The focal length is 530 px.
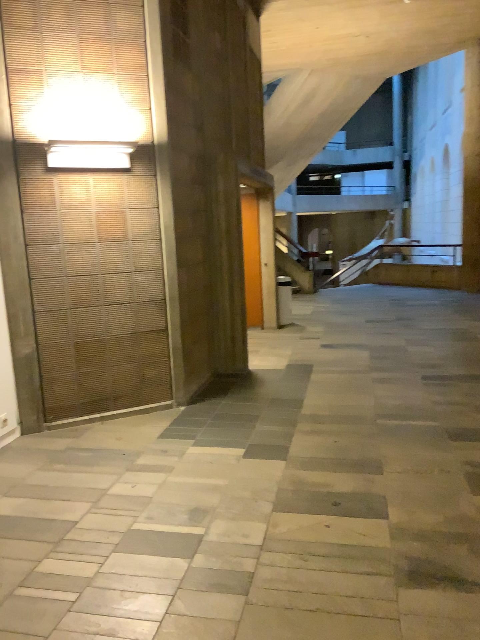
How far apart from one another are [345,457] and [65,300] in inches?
94.3

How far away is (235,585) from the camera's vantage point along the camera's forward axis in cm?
226

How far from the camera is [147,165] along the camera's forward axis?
425 centimetres

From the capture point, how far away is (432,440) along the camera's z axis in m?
3.67

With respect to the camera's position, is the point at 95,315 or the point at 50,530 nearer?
the point at 50,530

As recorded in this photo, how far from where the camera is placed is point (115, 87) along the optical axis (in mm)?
4086

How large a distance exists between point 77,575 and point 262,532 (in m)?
0.88

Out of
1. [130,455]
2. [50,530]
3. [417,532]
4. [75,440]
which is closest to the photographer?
[417,532]

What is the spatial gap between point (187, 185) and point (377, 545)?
3.45 metres

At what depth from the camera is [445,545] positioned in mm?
2475

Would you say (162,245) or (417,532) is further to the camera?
(162,245)

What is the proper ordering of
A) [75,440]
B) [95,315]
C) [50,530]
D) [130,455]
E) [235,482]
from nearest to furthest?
[50,530], [235,482], [130,455], [75,440], [95,315]

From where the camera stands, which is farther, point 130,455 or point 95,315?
point 95,315

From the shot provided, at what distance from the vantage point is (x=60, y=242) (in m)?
4.08

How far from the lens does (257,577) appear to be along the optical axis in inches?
91.0

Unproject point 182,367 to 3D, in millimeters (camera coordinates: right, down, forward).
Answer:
(-503, 486, 4750)

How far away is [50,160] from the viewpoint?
12.6 feet

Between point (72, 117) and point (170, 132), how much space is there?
84 centimetres

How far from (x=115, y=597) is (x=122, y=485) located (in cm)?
102

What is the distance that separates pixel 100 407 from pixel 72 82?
8.30ft

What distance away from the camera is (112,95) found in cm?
409

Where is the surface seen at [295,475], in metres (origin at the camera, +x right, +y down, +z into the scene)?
(0.34, 0.98, 3.24)

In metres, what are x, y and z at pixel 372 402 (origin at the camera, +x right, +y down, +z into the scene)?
(1.12, 0.75, 4.45)
